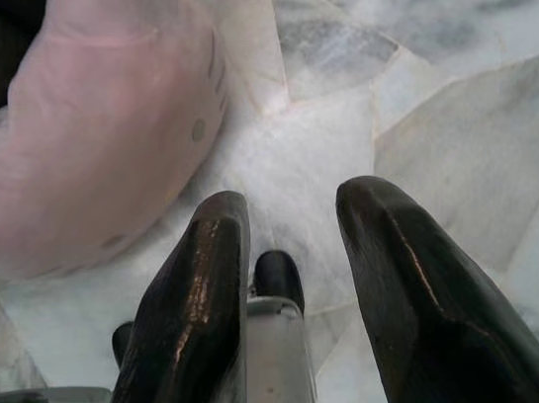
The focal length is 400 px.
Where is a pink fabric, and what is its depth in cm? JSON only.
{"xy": [110, 120], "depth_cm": 41.8}
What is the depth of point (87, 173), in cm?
42.8
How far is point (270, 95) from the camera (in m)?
0.67
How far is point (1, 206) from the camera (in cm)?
40.4
